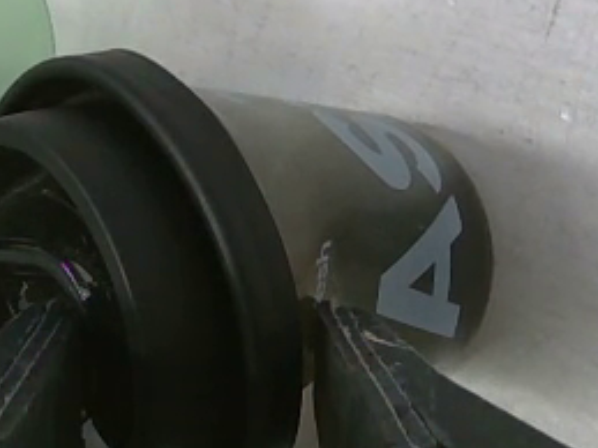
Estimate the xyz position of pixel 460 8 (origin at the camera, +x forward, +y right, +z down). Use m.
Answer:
(0.209, 0.036, -0.049)

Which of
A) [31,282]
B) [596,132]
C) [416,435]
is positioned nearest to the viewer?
[416,435]

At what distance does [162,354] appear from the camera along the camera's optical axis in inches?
4.86

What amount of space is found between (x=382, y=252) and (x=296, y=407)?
0.138ft

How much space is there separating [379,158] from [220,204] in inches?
2.27

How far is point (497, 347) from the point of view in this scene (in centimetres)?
21.1

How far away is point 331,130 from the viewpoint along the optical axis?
170 millimetres

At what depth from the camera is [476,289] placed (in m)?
0.20

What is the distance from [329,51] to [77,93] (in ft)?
0.34

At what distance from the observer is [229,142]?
133 millimetres

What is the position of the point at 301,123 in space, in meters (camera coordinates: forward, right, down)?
(0.164, 0.000, -0.018)

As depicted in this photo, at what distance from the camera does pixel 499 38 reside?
20.3 cm

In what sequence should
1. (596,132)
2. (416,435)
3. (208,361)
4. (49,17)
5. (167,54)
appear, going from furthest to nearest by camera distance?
(49,17) → (167,54) → (596,132) → (208,361) → (416,435)

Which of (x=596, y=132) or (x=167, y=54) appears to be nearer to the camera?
(x=596, y=132)

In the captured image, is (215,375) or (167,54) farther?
(167,54)

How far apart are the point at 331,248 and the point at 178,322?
0.121 feet

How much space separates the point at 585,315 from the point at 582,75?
4.9 centimetres

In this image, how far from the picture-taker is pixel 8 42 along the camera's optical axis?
0.32 meters

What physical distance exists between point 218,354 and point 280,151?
38 mm

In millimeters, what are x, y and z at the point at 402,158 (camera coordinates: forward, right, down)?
(185, 20, -13)

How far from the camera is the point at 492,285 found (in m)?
0.21

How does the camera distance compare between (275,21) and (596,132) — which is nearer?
(596,132)

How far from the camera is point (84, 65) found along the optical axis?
14.2 centimetres
